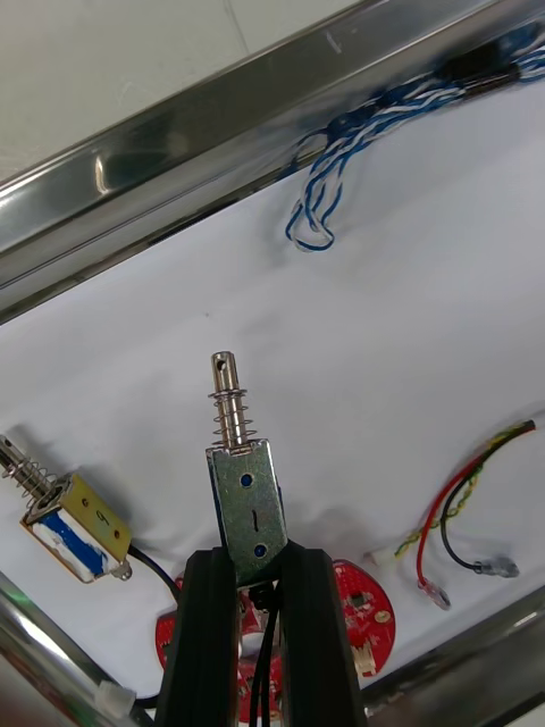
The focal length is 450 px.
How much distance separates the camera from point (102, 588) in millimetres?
154

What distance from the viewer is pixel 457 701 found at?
18.6 cm

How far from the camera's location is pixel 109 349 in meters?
0.129

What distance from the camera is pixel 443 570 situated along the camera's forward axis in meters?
0.188

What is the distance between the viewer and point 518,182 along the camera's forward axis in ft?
0.463

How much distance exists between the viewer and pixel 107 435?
0.137 m

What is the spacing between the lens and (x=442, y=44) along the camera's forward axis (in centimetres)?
10.2

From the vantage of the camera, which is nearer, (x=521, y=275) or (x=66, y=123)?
(x=66, y=123)

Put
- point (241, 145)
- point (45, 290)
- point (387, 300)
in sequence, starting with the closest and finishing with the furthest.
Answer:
point (241, 145), point (45, 290), point (387, 300)

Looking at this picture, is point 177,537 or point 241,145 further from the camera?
point 177,537

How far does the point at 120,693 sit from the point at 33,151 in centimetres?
19.2

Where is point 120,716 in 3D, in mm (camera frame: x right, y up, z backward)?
(-55, -141, -171)

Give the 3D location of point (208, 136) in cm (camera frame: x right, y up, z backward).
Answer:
(-1.1, 4.4, -9.1)

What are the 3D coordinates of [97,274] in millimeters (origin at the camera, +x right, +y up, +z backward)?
(-45, 21, -122)

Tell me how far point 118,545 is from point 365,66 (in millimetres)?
144

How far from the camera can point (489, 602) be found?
20.1 centimetres

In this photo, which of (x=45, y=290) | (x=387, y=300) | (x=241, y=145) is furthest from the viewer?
(x=387, y=300)

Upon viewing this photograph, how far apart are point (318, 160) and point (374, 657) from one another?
183 millimetres

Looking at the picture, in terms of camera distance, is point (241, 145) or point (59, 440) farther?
point (59, 440)

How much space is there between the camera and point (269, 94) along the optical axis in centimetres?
9.1

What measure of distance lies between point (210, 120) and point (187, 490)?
11.1 centimetres

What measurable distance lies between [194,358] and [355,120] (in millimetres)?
80

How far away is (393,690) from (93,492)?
16.4cm
